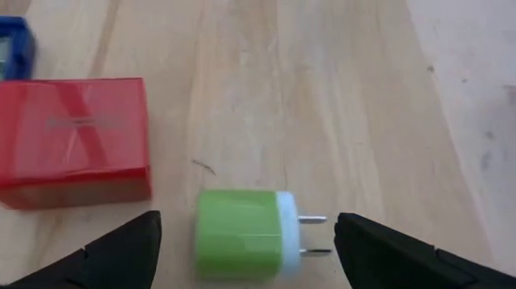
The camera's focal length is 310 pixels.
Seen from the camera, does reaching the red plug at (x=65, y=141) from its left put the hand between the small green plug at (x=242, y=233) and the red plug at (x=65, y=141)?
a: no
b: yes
a: no

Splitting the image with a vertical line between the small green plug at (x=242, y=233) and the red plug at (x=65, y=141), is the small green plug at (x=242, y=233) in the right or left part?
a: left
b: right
b: right

